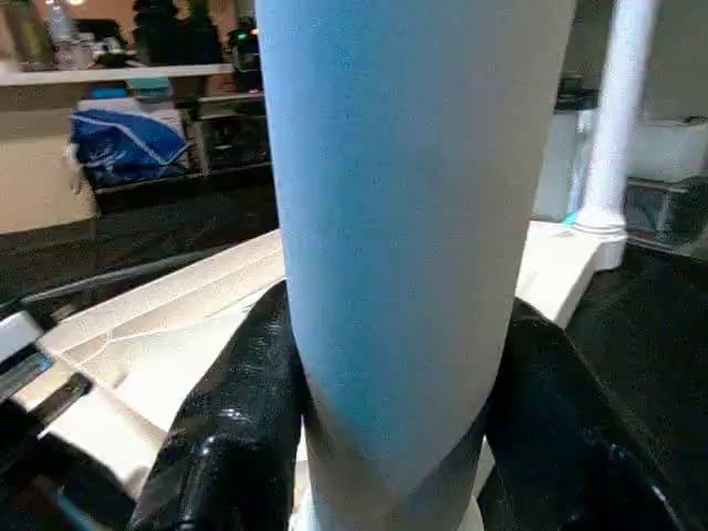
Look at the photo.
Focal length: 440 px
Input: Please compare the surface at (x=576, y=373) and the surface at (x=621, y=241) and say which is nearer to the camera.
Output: the surface at (x=576, y=373)
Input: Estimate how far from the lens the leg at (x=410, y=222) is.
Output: 58 mm
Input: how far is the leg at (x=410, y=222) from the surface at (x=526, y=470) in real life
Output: 51 mm
